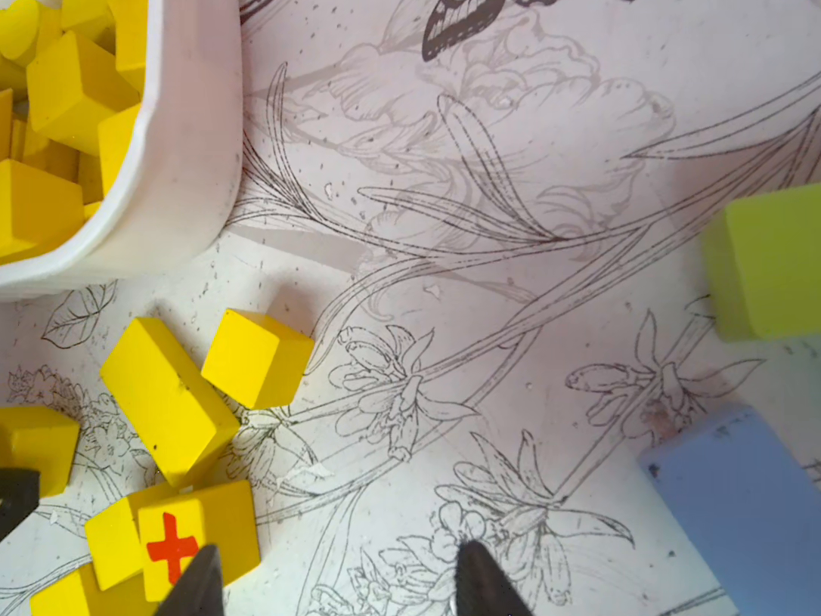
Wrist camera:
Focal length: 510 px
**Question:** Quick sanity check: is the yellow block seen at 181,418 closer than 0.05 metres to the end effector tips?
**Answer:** No.

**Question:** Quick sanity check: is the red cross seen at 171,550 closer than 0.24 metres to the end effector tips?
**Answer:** Yes.

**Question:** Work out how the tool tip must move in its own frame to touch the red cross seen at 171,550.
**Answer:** Left by 0.056 metres, then down by 0.063 metres, then forward by 0.053 metres.

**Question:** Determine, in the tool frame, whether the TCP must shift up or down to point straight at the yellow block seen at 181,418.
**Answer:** Down.

